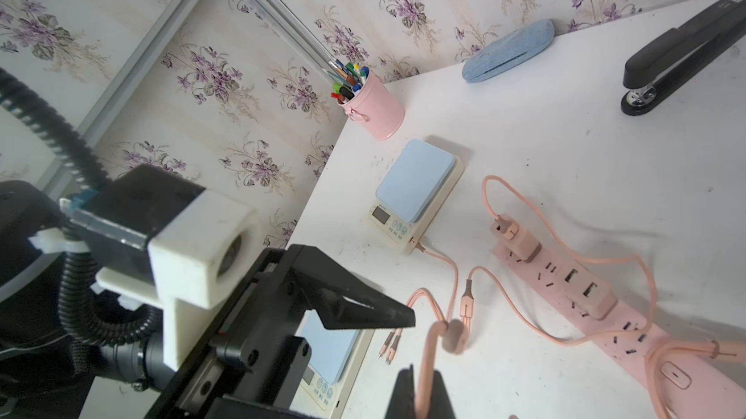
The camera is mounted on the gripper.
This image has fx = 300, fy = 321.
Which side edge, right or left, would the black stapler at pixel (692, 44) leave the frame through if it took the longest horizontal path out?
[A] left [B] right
[A] left
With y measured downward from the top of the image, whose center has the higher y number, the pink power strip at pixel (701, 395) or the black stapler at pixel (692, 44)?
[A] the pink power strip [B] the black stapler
[A] the pink power strip
